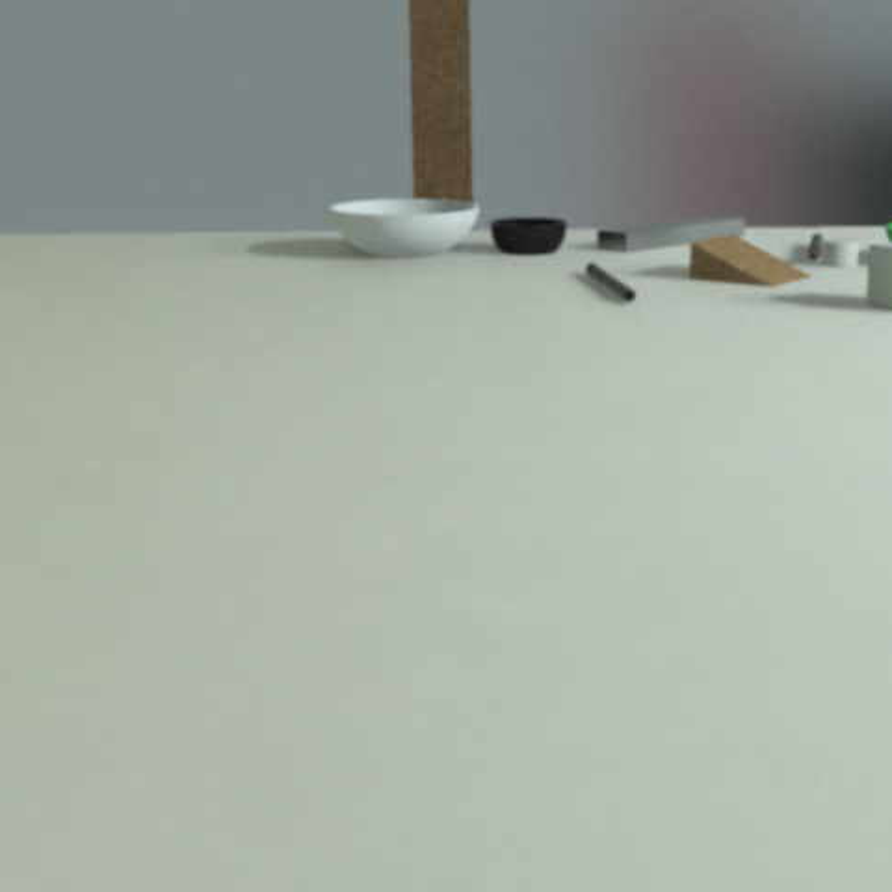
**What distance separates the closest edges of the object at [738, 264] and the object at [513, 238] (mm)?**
134

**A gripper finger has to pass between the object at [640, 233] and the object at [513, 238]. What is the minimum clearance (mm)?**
23

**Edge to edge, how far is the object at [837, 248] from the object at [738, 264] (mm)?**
46

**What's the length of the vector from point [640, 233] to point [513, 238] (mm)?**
90

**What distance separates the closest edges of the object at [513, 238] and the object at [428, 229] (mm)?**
10

